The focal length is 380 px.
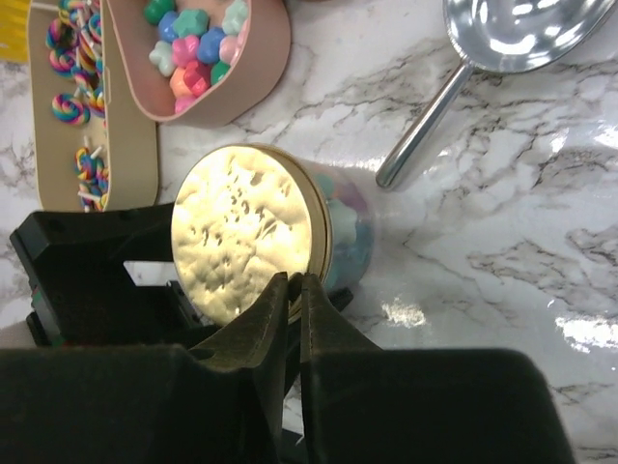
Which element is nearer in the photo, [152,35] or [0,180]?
[152,35]

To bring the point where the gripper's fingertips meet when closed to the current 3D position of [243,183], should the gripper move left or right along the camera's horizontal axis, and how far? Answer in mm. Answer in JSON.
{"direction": "left", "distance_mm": 23}

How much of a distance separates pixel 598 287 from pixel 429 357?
0.16 meters

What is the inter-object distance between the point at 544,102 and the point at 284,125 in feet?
0.44

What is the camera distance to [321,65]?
8.41 inches

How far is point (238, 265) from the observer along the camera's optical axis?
16.6 cm

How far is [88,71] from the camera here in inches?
11.25

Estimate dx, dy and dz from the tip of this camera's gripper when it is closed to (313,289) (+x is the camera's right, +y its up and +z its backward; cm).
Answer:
(0.7, 0.2, 2.8)

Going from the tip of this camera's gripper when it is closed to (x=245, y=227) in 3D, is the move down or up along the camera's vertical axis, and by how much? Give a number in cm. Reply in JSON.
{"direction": "up", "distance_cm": 2.2}

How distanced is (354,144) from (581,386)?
15.3cm

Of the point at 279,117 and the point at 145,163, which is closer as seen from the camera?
the point at 279,117

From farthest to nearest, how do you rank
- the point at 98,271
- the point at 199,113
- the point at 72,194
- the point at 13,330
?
the point at 72,194, the point at 199,113, the point at 98,271, the point at 13,330

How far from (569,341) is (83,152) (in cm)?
35.2

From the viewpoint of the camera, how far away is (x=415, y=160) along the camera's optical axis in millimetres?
190

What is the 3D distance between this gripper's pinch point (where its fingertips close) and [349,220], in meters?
0.04

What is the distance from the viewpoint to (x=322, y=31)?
21.2 cm

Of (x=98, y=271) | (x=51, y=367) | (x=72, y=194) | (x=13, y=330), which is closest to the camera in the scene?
(x=51, y=367)

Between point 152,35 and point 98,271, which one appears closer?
point 98,271

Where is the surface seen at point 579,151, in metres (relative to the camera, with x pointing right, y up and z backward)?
(0.111, 0.034, -0.155)

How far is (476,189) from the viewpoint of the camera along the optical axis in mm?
176

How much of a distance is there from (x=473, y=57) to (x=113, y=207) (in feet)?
0.76

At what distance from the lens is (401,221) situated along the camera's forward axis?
19.5cm

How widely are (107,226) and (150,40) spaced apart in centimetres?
14.9

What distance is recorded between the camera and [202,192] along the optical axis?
0.18 metres

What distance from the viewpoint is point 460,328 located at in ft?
0.60

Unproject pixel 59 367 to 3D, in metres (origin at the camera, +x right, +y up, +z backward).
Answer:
(-0.023, -0.012, -0.034)

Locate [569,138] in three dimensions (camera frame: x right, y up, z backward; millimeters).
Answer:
(108, 40, -157)
